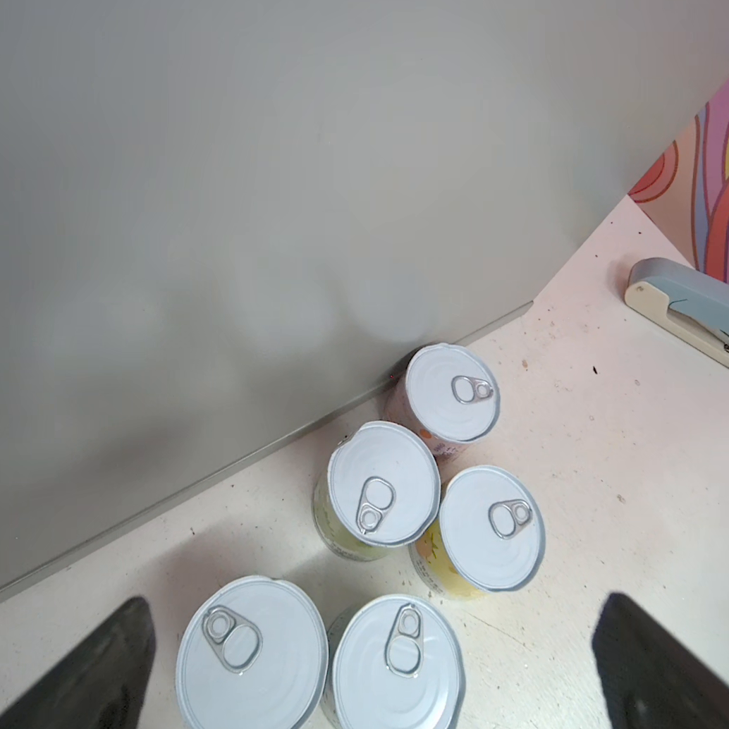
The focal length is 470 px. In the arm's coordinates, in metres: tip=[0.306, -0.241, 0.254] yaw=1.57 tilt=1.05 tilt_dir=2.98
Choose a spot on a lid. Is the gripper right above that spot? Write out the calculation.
Lid: pixel (254, 641)
Going straight down, the gripper lands at: (276, 659)
Offset right in the image ≈ -0.012 m
Offset up in the image ≈ 0.007 m
Image right, in the arm's axes = (cos(yaw), sin(yaw)) = (cos(1.57), sin(1.57)) = (0.001, 1.000)
Image up, in the arm's axes = (-sin(yaw), cos(yaw)) = (-1.000, 0.001)
Move = offset right × image right + offset up × image up = -0.012 × (0.001, 1.000) + 0.007 × (-1.000, 0.001) = (-0.007, -0.012) m
Goal = tip + move = (0.306, -0.241) + (-0.007, -0.012) = (0.299, -0.253) m
Length of the move = √((-0.007)² + (-0.012)²) = 0.014 m
Lined up (within 0.02 m)? 0.014 < 0.02, so yes
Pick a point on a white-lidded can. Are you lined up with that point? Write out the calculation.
White-lidded can: pixel (443, 401)
Going straight down, the gripper lands at: (276, 659)
Offset right in the image ≈ 0.102 m
Offset up in the image ≈ 0.147 m
Image right, in the arm's axes = (cos(yaw), sin(yaw)) = (cos(1.57), sin(1.57)) = (0.001, 1.000)
Image up, in the arm's axes = (-sin(yaw), cos(yaw)) = (-1.000, 0.001)
Move = offset right × image right + offset up × image up = 0.102 × (0.001, 1.000) + 0.147 × (-1.000, 0.001) = (-0.147, 0.102) m
Goal = tip + move = (0.306, -0.241) + (-0.147, 0.102) = (0.159, -0.139) m
Length of the move = √((-0.147)² + 0.102²) = 0.179 m
Lined up (within 0.02 m)? 0.179 ≥ 0.02, so no
